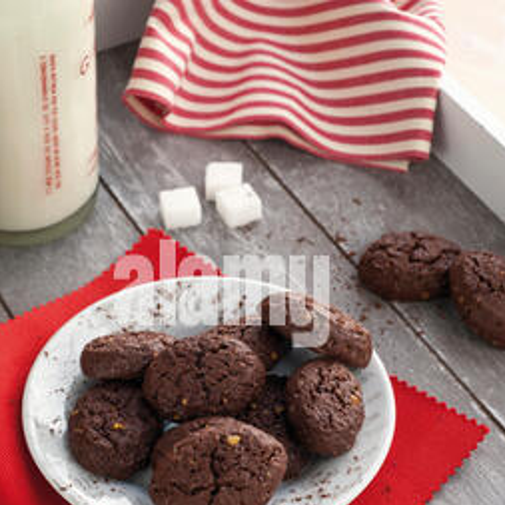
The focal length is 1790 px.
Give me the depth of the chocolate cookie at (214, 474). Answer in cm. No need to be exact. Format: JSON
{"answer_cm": 75}
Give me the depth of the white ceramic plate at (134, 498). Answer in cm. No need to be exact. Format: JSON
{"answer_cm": 78}
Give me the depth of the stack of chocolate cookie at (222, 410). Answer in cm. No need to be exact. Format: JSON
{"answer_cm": 78}
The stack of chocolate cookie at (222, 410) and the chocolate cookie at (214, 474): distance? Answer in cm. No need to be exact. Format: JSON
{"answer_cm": 4}
